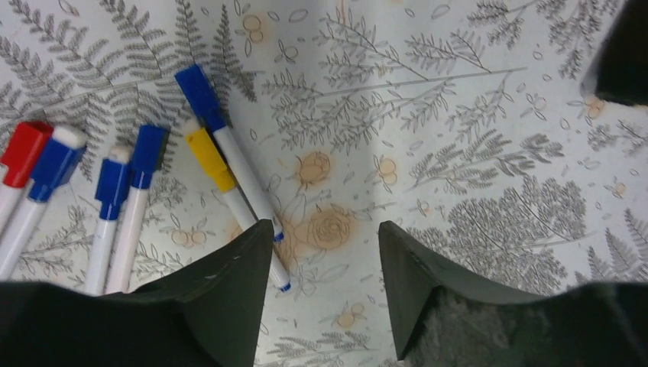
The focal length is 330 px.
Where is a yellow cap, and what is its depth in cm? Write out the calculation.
Location: (199, 141)
Edges: (194, 132), (228, 191)
Size in the image = √((228 − 194)² + (191 − 132)²) = 68 px
Physical size ≈ 3.6 cm
Distance = focal length × physical size / size in the image = 330 × 3.6 / 68 = 17.5 cm
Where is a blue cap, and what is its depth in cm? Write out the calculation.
Location: (153, 135)
Edges: (139, 188), (155, 126)
Size in the image = √((155 − 139)² + (188 − 126)²) = 64 px
Physical size ≈ 3.4 cm
Distance = focal length × physical size / size in the image = 330 × 3.4 / 64 = 17.5 cm
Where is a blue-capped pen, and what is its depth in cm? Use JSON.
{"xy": [111, 194], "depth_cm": 16.8}
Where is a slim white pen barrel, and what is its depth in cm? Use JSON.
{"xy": [30, 212], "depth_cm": 16.8}
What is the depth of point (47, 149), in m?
0.160
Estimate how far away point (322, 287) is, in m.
0.215
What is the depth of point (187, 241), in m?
0.194
